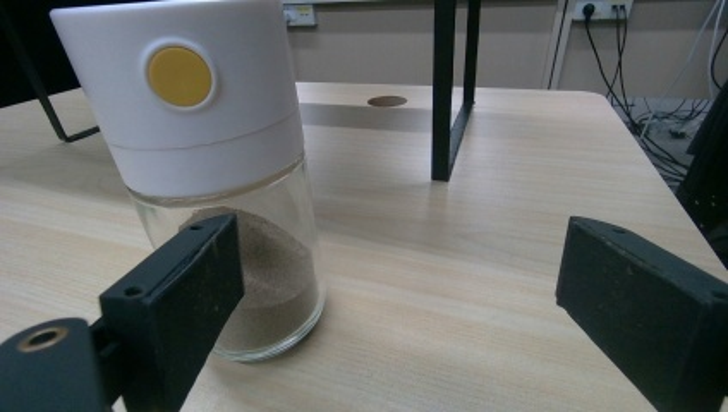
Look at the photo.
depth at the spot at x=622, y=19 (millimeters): 1244
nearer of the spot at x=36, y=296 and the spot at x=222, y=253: spot at x=222, y=253
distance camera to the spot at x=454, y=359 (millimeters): 187
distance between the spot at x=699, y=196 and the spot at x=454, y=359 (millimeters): 1220
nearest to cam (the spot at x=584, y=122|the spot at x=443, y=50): spot at x=443, y=50
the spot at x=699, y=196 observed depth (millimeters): 1023
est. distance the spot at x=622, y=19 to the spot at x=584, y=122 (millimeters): 1108
